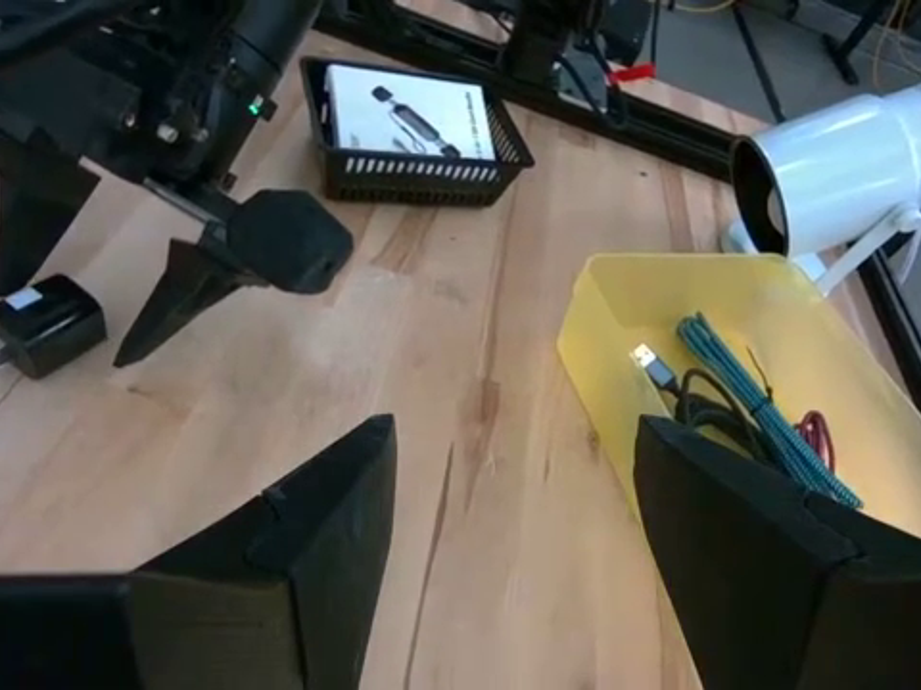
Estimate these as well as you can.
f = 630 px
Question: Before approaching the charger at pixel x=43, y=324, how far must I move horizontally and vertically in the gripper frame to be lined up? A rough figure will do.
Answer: Go 20 cm left and 4 cm down.

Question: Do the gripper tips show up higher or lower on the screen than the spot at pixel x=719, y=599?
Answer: The gripper tips are higher in the photo.

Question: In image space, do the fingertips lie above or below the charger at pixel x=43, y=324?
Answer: In the photo, the fingertips are below the charger at pixel x=43, y=324.

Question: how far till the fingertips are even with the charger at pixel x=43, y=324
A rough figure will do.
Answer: Looks like 17 cm.

